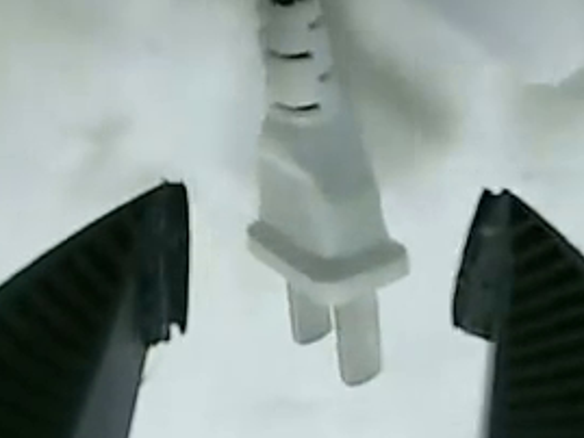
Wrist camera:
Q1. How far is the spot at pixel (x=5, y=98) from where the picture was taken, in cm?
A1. 14.6

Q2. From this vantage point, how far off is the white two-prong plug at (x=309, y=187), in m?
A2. 0.129

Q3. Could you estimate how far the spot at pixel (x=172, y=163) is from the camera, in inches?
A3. 5.8

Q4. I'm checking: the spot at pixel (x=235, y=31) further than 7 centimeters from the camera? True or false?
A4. true

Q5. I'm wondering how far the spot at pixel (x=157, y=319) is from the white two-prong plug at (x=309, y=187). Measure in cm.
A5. 2.6

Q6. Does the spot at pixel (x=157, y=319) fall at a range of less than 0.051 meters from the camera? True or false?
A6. false

